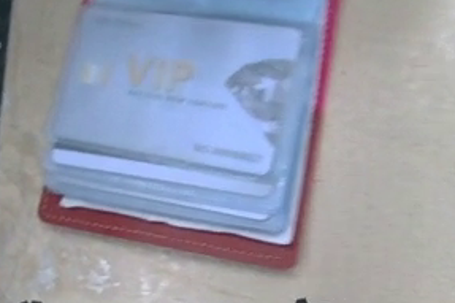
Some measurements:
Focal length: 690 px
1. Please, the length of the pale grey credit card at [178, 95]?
0.09 m
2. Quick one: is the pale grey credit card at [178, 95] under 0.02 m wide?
no
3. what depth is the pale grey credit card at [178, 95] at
0.25 m
